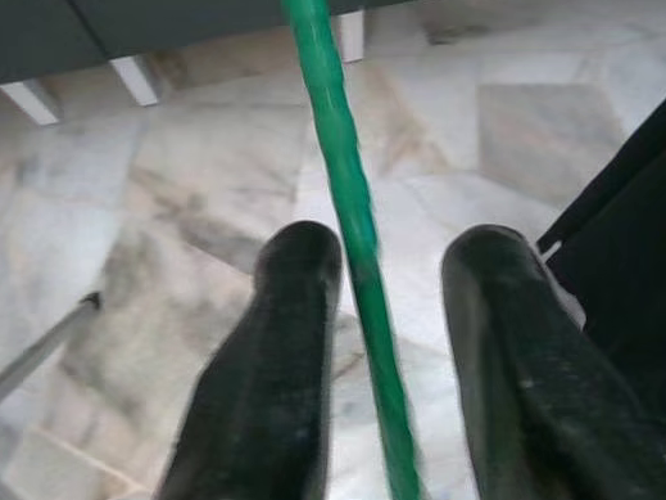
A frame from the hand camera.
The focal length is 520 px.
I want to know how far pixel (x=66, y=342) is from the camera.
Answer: 79.0 cm
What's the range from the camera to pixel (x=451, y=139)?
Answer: 85.6 cm
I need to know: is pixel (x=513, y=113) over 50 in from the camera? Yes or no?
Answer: no
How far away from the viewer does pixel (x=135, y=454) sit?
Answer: 71.5 cm
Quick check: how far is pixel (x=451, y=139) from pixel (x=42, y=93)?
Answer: 70.1 cm
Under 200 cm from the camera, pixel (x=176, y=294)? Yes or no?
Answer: yes
